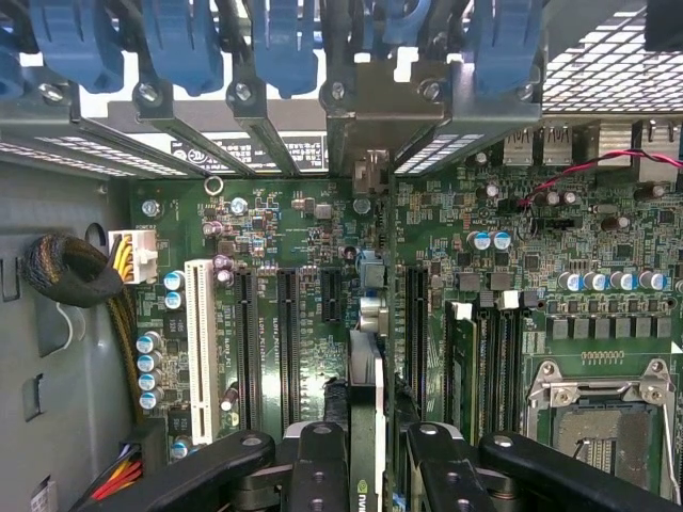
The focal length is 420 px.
Prompt: Need the closer of the motherboard at [320, 267] and the gpu at [366, 406] to the camera.
Response: gpu

Prompt: Pick the nearer of the point at [58, 453] and the point at [425, 326].
Response: point at [58, 453]

Prompt: Where along the depth axis is the point at [27, 145], counting from the camera (cm)?
Response: 11.1

Prompt: Quick sanity check: the point at [179, 313] more than 46 cm out from the camera? True or false?
Response: False.

Prompt: How far does the motherboard at [320, 267] sit from the gpu at [366, 406] (cm)?
Response: 8.8

Prompt: I want to know how far the point at [628, 29] is from the camera. In cm, please.
Response: 9.3

Prompt: Say whether the point at [617, 178] sits closer to the lens than the point at [366, 62] does. True or false?
Response: False.

